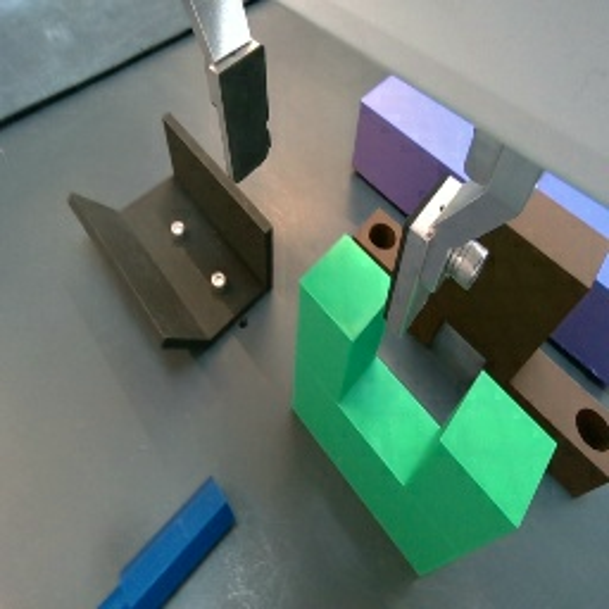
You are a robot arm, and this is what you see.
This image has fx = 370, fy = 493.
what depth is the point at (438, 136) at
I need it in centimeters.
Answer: 27.5 cm
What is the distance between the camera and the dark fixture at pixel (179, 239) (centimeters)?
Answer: 28.2 cm
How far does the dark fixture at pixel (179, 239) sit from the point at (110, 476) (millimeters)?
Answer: 133 mm
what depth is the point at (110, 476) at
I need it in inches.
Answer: 8.4 in
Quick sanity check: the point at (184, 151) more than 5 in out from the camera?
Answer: yep
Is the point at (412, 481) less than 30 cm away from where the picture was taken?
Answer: yep
